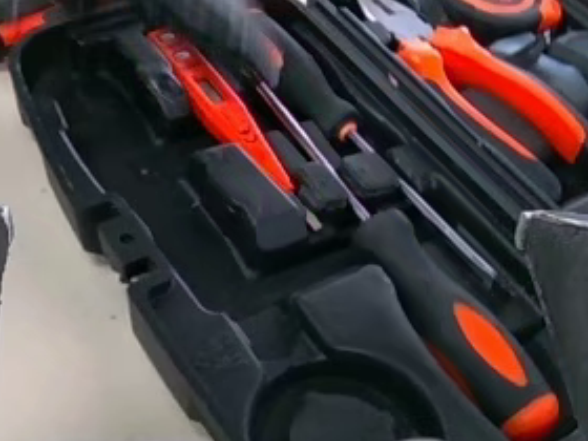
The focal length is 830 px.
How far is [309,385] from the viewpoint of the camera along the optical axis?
0.828 ft

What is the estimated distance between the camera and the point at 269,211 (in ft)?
0.950

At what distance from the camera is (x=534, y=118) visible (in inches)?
13.82

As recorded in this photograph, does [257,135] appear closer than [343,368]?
No

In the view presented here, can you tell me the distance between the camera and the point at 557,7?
410 millimetres

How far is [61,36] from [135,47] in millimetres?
31

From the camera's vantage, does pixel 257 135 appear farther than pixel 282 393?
Yes

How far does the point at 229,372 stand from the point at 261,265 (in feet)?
0.159

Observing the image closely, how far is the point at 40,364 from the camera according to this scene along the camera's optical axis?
0.258 meters

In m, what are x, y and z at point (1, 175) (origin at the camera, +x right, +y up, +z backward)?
(-0.114, 0.018, -0.309)

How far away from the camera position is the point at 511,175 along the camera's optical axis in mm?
313

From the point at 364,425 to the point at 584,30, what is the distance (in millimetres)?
251

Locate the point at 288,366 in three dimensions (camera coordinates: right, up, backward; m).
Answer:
(-0.002, -0.044, -0.251)

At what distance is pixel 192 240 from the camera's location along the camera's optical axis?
0.286m

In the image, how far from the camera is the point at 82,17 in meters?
0.333

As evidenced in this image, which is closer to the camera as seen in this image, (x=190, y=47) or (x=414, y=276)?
(x=414, y=276)

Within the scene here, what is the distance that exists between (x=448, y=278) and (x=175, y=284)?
92 millimetres

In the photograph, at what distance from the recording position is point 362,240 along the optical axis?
0.949ft

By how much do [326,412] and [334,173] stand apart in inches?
3.99

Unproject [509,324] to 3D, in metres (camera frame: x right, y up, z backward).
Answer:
(0.070, -0.034, -0.277)
